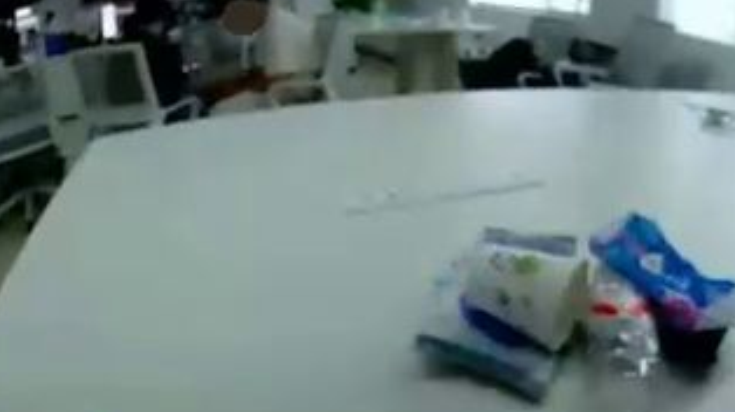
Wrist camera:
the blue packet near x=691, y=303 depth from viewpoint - 33.0 centimetres
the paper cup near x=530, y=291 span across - 5.8 centimetres
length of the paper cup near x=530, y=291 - 9.4 centimetres
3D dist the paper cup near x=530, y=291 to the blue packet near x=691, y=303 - 13.0 centimetres
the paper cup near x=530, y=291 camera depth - 35.6 centimetres
